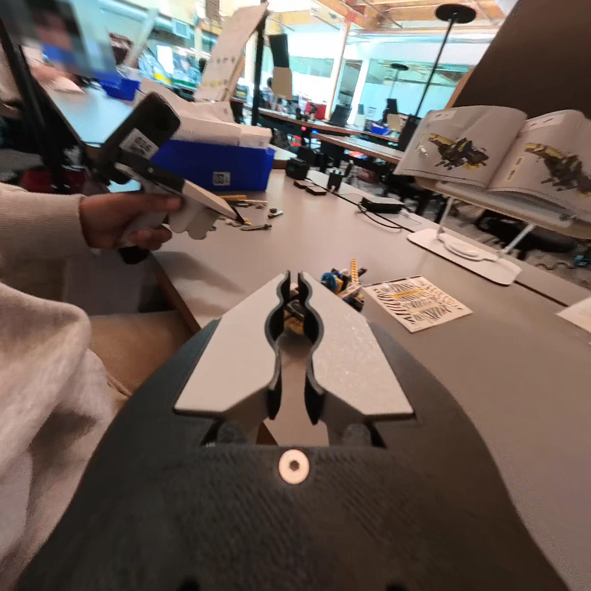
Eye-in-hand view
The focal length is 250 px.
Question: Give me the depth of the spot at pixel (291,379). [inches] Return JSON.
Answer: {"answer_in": 9.2}

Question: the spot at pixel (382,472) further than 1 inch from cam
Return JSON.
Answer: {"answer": true}

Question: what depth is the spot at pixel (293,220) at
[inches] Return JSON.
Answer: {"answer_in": 21.9}

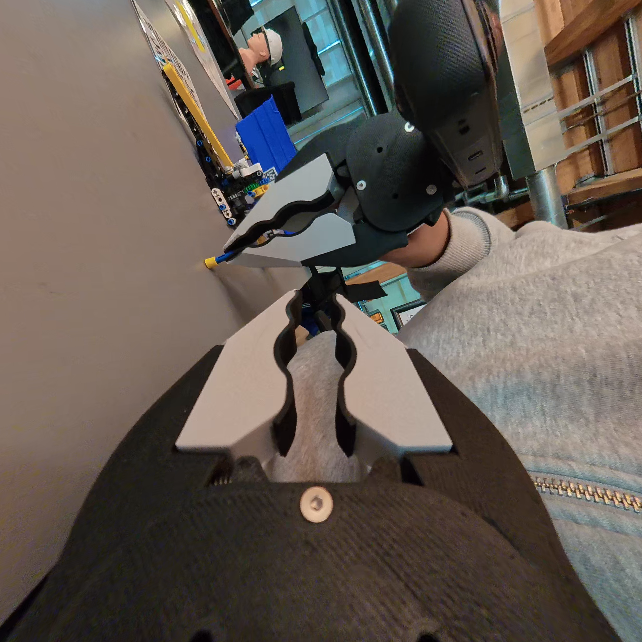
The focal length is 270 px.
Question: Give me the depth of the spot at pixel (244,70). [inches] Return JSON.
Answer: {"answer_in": 92.8}

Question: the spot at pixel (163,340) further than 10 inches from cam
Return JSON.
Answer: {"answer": false}

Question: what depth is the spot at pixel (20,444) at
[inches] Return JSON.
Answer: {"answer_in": 2.8}

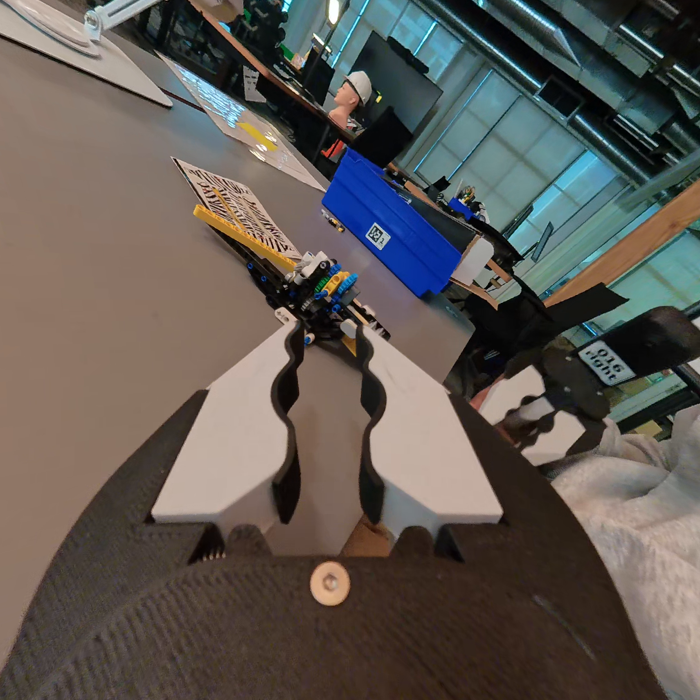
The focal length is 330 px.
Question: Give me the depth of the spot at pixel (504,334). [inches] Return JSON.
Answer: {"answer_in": 84.2}

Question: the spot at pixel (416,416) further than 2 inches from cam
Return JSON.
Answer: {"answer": true}

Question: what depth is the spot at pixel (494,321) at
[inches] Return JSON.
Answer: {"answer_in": 86.1}

